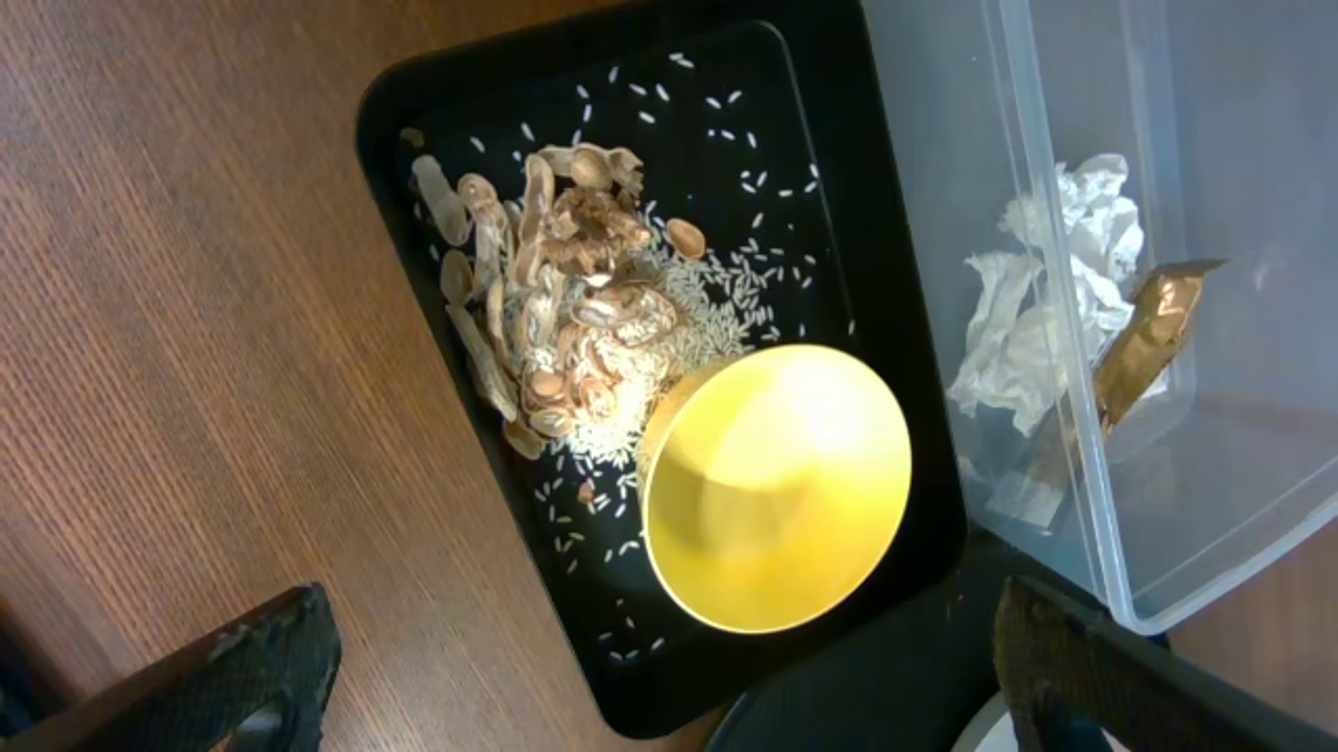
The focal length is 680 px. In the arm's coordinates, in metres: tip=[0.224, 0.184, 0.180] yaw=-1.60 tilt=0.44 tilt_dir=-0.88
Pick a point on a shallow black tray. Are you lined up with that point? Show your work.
Shallow black tray: pixel (419, 126)
Going straight down, the gripper lands at: (515, 388)
Offset right in the image ≈ -0.030 m
Offset up in the image ≈ 0.096 m
Image right, in the arm's axes = (cos(yaw), sin(yaw)) = (cos(-1.60), sin(-1.60)) = (-0.029, -1.000)
Image up, in the arm's axes = (-sin(yaw), cos(yaw)) = (1.000, -0.029)
Move = offset right · image right + offset up · image up = -0.030 · (-0.029, -1.000) + 0.096 · (1.000, -0.029) = (0.097, 0.027) m
Target = tip + move = (0.224, 0.184) + (0.097, 0.027) = (0.321, 0.211) m
Length of the move = √(0.097² + 0.027²) = 0.101 m
Lined up (within 0.02 m)? 0.101 ≥ 0.02, so no
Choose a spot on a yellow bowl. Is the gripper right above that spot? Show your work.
Yellow bowl: pixel (778, 491)
Going straight down, the gripper lands at: (515, 388)
Offset right in the image ≈ 0.118 m
Offset up in the image ≈ -0.055 m
Image right, in the arm's axes = (cos(yaw), sin(yaw)) = (cos(-1.60), sin(-1.60)) = (-0.029, -1.000)
Image up, in the arm's axes = (-sin(yaw), cos(yaw)) = (1.000, -0.029)
Move = offset right · image right + offset up · image up = 0.118 · (-0.029, -1.000) + (-0.055) · (1.000, -0.029) = (-0.058, -0.116) m
Target = tip + move = (0.224, 0.184) + (-0.058, -0.116) = (0.166, 0.068) m
Length of the move = √((-0.058)² + (-0.116)²) = 0.130 m
Lined up (within 0.02 m)? 0.130 ≥ 0.02, so no
